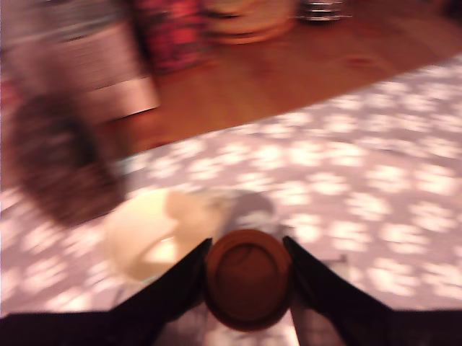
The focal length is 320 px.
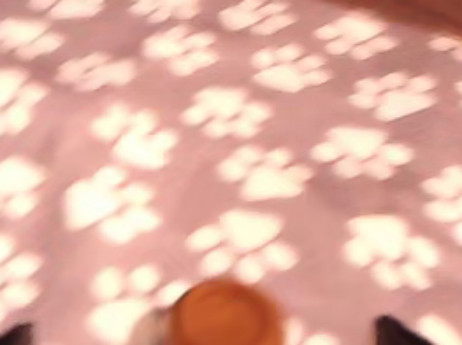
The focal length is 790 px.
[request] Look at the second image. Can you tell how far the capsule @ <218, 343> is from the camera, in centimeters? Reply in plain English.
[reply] The capsule @ <218, 343> lies at roughly 19.4cm from the camera.
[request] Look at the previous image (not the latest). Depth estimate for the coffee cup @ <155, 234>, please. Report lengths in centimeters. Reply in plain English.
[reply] The coffee cup @ <155, 234> lies at roughly 28.6cm from the camera.
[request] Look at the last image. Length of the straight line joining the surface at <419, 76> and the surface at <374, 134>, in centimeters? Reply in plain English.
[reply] A string stretched from the surface at <419, 76> to the surface at <374, 134> would measure 4.9cm.
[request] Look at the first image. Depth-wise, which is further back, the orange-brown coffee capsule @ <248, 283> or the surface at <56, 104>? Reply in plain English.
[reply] Between the orange-brown coffee capsule @ <248, 283> and the surface at <56, 104>, the more distant from the lens is the surface at <56, 104>.
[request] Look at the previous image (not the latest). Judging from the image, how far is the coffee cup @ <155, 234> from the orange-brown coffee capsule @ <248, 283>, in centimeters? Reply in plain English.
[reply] The coffee cup @ <155, 234> and the orange-brown coffee capsule @ <248, 283> are 20.1cm apart.
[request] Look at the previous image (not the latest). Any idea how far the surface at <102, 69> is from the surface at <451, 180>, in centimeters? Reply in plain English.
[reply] Straight-line distance, the surface at <102, 69> to the surface at <451, 180>: 40.1cm.
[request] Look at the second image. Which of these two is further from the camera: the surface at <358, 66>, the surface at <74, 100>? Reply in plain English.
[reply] Of the surface at <358, 66> and the surface at <74, 100>, the one farther from the camera is the surface at <358, 66>.
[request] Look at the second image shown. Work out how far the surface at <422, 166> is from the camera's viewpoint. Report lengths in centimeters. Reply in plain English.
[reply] The z-distance from the camera to the surface at <422, 166> is 30.2cm.
